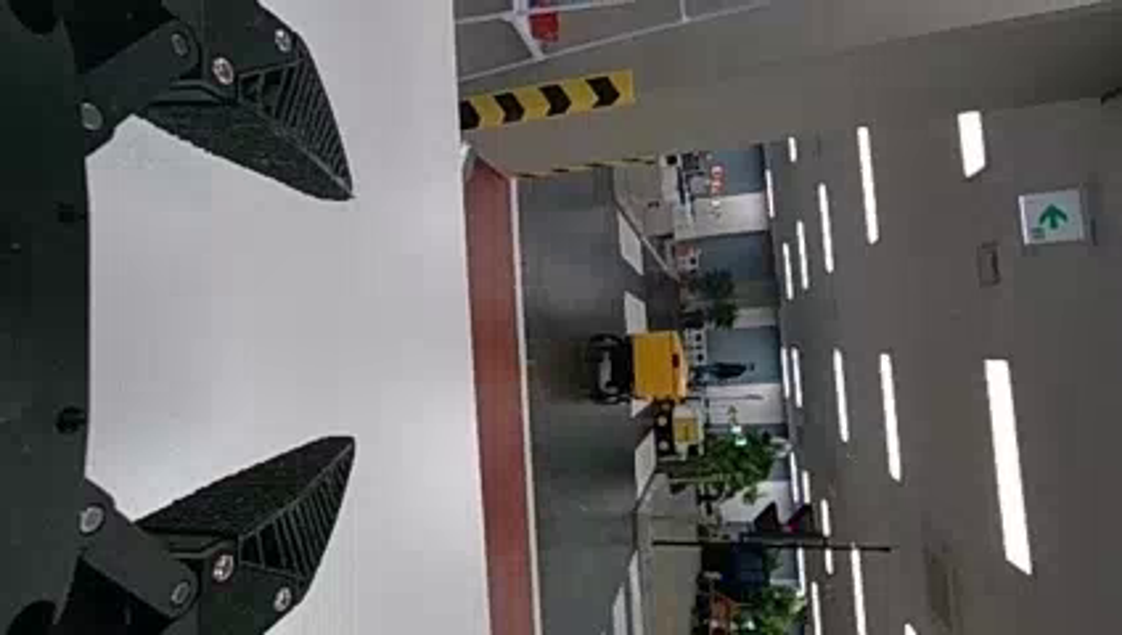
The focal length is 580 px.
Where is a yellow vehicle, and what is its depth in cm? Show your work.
Location: (641, 363)
Opposite edges: (639, 334), (639, 398)
Span in pixels = 398 - 334 = 64 px
Actual span ≈ 52.8 cm
Depth = focal length × actual span / span in pixels = 580 × 52.8 / 64 = 478.5 cm
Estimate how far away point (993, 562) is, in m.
3.798
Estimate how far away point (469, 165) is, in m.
2.257
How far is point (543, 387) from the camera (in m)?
3.555
